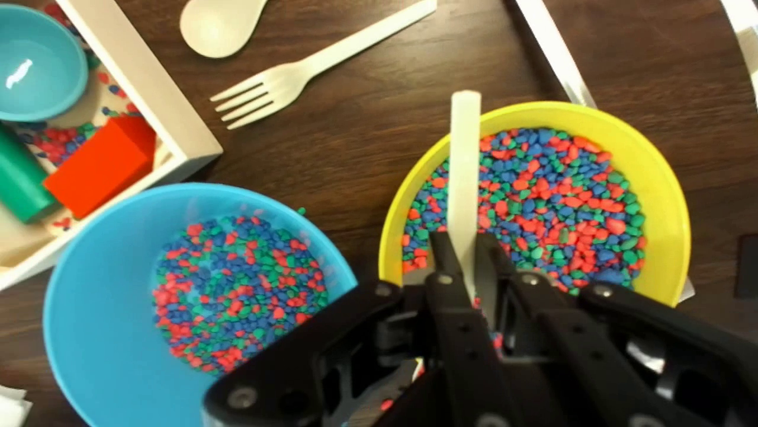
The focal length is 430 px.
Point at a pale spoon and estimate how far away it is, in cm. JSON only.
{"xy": [465, 155], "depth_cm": 16.5}
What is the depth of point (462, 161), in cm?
16.5
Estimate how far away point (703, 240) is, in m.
0.315
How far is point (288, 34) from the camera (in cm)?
27.2
